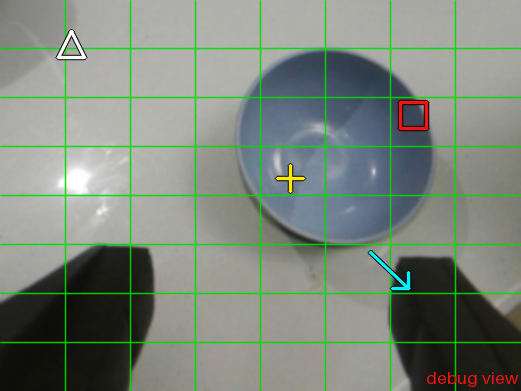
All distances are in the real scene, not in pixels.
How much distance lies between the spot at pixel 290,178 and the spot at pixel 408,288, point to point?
About 274 mm
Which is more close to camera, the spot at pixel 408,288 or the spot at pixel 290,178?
The spot at pixel 408,288
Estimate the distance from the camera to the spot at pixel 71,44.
About 438 mm
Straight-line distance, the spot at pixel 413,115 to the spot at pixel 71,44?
About 300 mm
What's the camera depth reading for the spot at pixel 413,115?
About 337 mm
